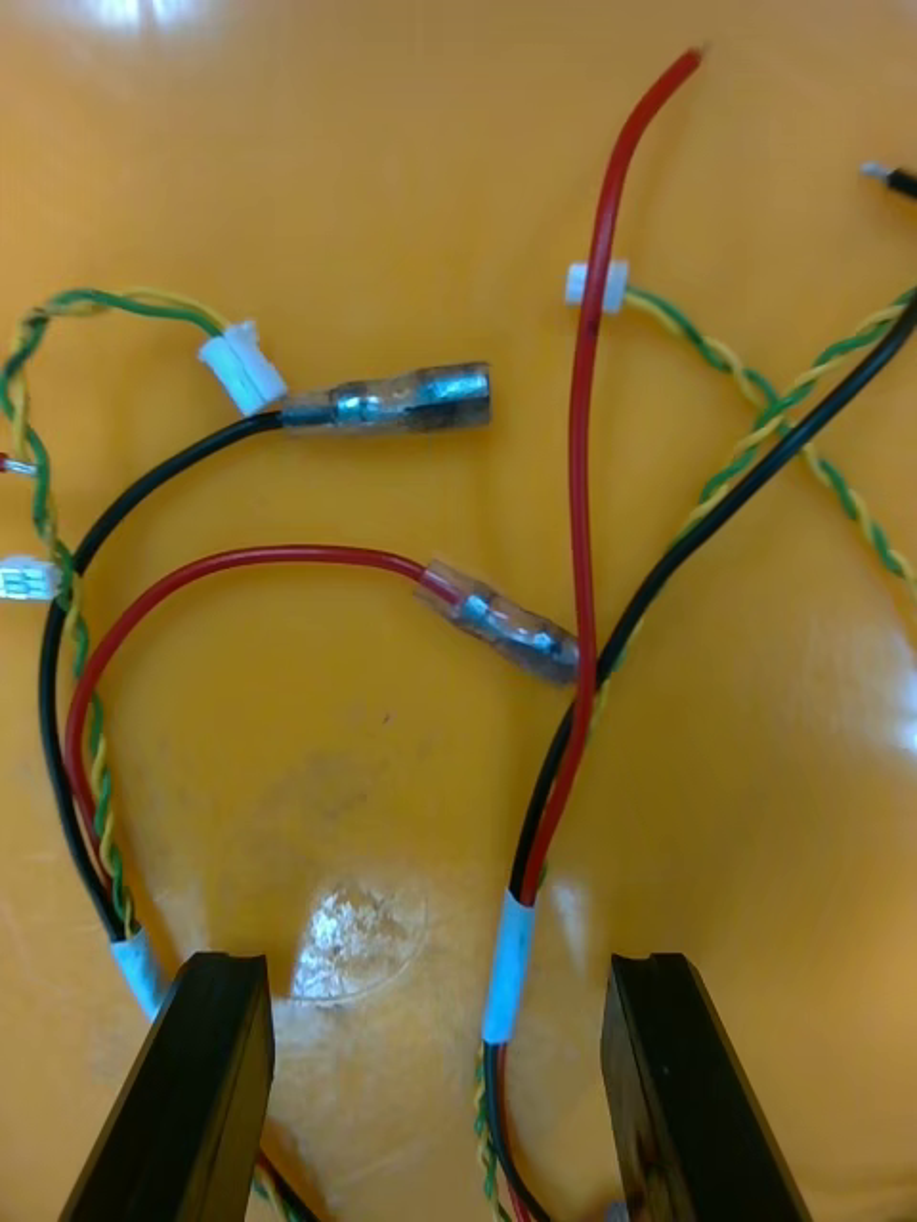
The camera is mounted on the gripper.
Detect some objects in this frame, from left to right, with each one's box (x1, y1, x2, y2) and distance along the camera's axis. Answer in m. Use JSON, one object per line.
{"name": "green yellow twisted wire", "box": [0, 288, 225, 936], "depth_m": 0.073}
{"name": "black wire", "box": [38, 411, 283, 941], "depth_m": 0.081}
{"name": "red wire", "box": [63, 544, 457, 846], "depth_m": 0.084}
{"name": "white plastic connector", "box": [199, 321, 287, 416], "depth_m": 0.077}
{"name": "green yellow twisted wire", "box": [252, 1163, 300, 1222], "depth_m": 0.115}
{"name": "black wire", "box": [260, 1149, 321, 1222], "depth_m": 0.117}
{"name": "green yellow twisted wire", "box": [474, 286, 917, 1211], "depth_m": 0.082}
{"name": "red wire", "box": [497, 1044, 531, 1222], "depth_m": 0.117}
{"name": "red wire", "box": [522, 50, 703, 905], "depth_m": 0.075}
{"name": "white plastic connector", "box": [565, 260, 629, 313], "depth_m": 0.077}

